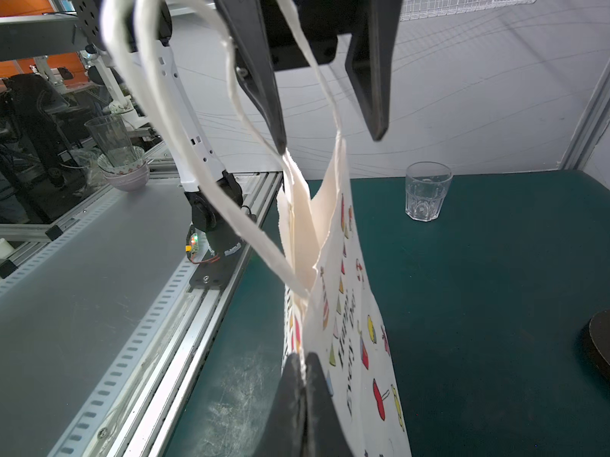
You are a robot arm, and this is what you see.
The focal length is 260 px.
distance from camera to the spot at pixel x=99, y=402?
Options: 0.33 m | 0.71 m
0.33 m
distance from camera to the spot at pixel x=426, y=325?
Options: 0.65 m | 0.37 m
0.37 m
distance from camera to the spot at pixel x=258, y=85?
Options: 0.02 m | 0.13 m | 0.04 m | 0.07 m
0.13 m
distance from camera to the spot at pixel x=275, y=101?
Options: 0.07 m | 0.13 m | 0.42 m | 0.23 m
0.13 m
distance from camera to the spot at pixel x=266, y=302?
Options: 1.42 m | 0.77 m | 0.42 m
0.42 m
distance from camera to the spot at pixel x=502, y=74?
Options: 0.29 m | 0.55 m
0.55 m
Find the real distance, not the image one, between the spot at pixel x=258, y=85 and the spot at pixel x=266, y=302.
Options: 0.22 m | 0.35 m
0.35 m
